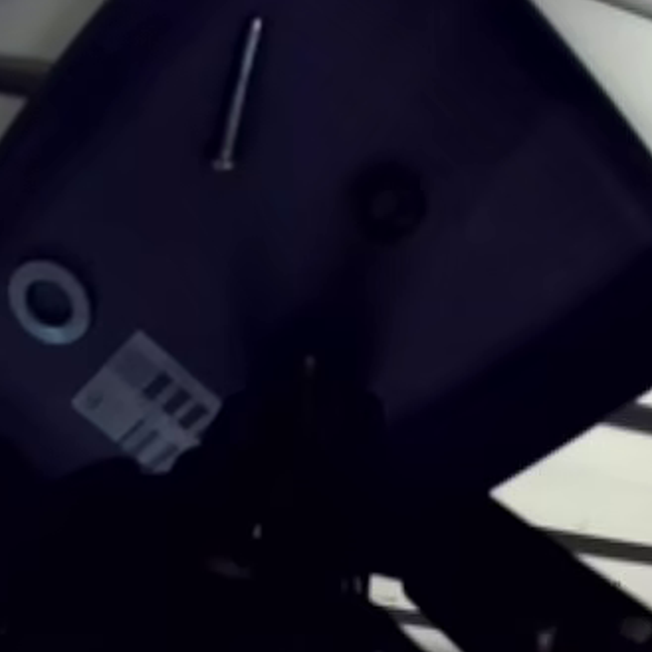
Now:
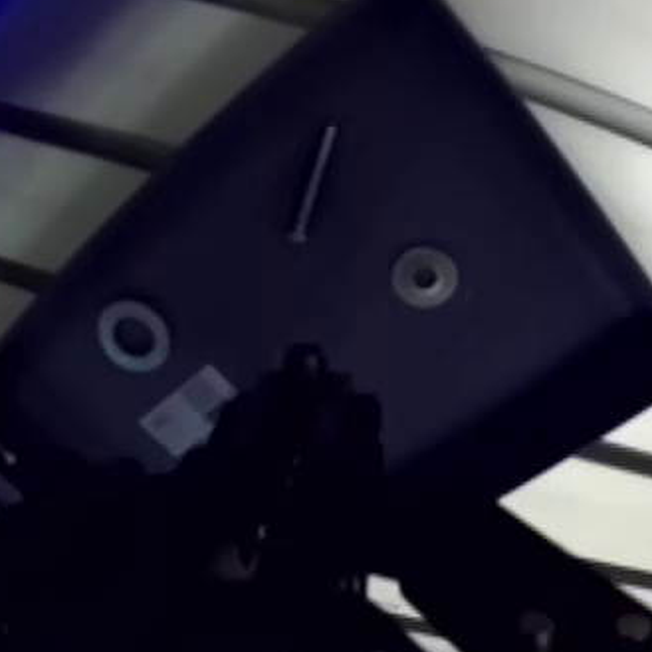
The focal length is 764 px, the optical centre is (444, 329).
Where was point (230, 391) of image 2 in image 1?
[169, 362]
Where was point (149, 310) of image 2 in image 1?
[63, 270]
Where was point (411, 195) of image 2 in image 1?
[367, 101]
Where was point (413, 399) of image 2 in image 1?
[389, 361]
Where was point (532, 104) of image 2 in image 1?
out of view
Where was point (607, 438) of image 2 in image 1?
[639, 402]
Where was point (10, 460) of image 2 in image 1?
out of view
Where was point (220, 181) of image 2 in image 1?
[129, 103]
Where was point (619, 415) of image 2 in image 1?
out of view
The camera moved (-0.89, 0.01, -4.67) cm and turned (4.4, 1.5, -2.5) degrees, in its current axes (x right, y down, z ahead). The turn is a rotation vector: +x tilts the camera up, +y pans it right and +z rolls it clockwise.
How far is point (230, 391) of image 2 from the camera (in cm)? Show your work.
In image 1: (169, 362)
Lens distortion: too large to triangulate
Depth by eye ≈ 22.2 cm
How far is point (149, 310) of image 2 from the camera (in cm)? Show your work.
In image 1: (63, 270)
Lens distortion: too large to triangulate
Depth by eye ≈ 20.8 cm
